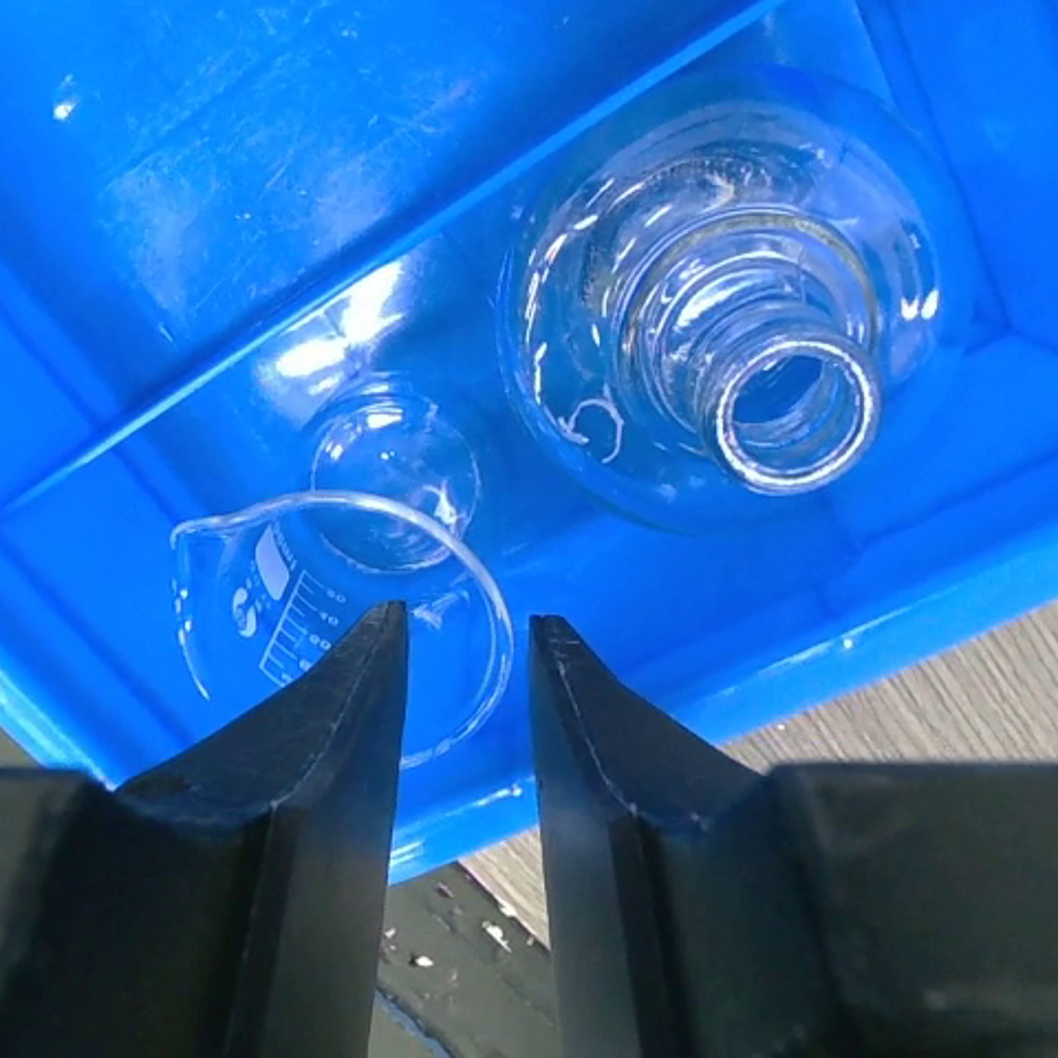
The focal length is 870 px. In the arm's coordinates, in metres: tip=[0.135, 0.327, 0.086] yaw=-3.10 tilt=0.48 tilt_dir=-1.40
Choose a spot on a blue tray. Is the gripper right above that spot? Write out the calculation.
Blue tray: at (67, 221)
Spot straight below the gripper: (486, 494)
Offset right in the image ≈ -0.092 m
Offset up in the image ≈ 0.063 m
Image right, in the arm's axes = (cos(yaw), sin(yaw)) = (cos(-3.10), sin(-3.10)) = (-0.999, -0.042)
Image up, in the arm's axes = (-sin(yaw), cos(yaw)) = (0.042, -0.999)
Move = offset right × image right + offset up × image up = -0.092 × (-0.999, -0.042) + 0.063 × (0.042, -0.999) = (0.095, -0.059) m
Goal = tip + move = (0.135, 0.327) + (0.095, -0.059) = (0.230, 0.268) m
Distance to move = √(0.095² + (-0.059)²) = 0.112 m
Lined up (within 0.02 m)? 0.112 ≥ 0.02, so no
